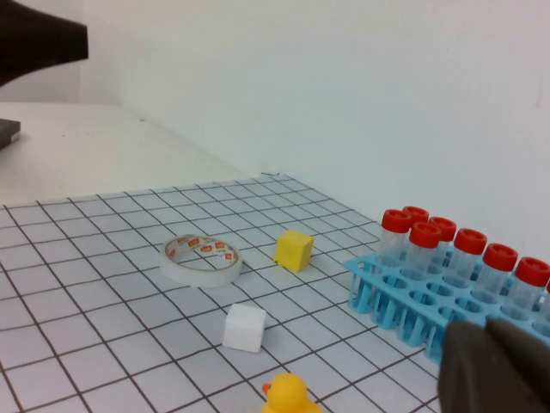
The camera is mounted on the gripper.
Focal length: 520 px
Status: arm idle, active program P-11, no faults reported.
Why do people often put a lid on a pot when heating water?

A lid keeps heat in, so the water boils faster.

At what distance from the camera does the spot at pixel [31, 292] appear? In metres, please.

0.490

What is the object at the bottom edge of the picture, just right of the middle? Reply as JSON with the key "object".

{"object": "yellow rubber duck"}

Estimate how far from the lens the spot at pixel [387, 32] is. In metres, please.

0.760

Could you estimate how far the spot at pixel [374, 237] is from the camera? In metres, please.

0.761

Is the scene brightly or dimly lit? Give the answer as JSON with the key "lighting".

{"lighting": "bright"}

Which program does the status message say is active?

P-11

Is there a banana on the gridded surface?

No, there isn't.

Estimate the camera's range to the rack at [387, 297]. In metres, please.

0.532

